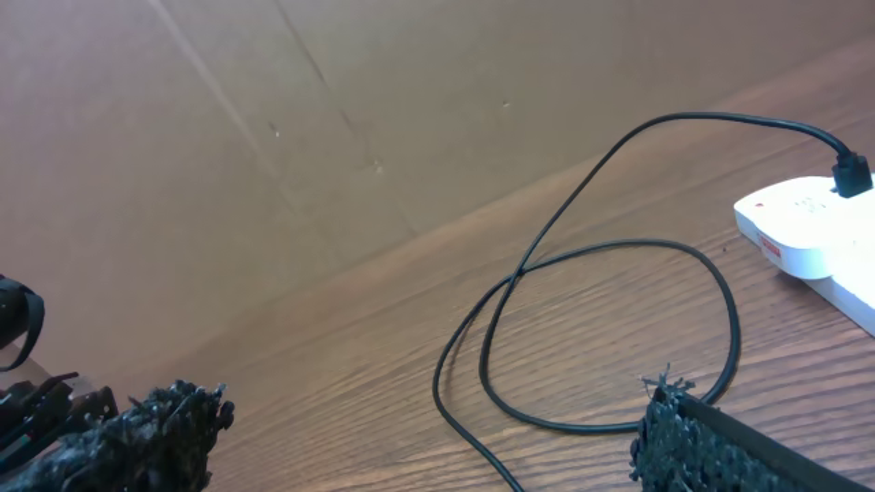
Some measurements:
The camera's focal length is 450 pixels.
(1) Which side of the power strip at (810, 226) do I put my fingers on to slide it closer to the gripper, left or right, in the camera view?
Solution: right
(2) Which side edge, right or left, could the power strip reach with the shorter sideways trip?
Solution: right
